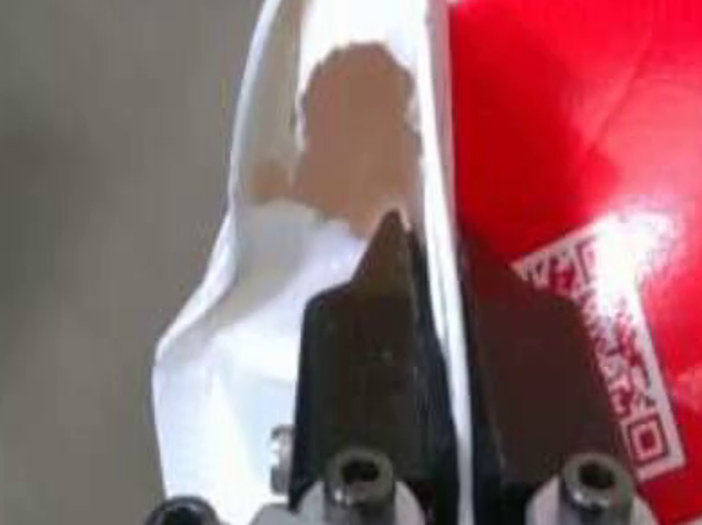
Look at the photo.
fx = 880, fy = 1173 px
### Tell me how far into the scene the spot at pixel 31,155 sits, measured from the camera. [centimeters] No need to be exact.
55

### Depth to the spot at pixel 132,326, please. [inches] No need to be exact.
20

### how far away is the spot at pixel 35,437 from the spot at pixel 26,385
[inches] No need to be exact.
1

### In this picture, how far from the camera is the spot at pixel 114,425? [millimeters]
476

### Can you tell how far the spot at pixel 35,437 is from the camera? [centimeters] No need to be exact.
48

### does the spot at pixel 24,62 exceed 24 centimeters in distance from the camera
yep

